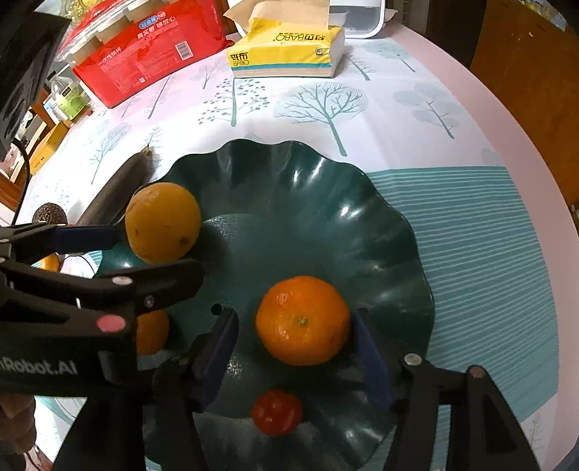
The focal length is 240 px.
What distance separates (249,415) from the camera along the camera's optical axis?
0.11m

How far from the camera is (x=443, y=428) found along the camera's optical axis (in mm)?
88

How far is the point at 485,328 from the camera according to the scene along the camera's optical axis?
0.11 meters

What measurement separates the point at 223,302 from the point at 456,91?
0.35m

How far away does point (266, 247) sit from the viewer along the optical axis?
0.496 ft

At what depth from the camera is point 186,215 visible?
0.14 metres

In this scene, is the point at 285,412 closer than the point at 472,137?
Yes

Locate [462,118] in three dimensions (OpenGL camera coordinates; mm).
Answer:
(190, 135, -187)

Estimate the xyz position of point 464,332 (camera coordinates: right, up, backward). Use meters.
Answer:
(0.113, -0.061, -0.113)

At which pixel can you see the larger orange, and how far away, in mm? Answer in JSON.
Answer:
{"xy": [302, 319], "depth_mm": 98}

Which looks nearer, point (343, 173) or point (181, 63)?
point (343, 173)

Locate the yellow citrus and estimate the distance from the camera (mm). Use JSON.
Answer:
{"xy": [162, 222], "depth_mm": 125}

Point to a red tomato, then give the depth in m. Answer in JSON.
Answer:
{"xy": [277, 412], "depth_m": 0.092}

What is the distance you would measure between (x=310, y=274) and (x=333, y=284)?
0.049 feet

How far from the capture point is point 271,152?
0.527ft

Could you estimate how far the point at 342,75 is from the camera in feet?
0.78

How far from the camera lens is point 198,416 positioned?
11.1 cm

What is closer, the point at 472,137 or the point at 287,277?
the point at 287,277

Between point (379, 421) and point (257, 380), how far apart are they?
0.07 m

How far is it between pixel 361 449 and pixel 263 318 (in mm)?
88
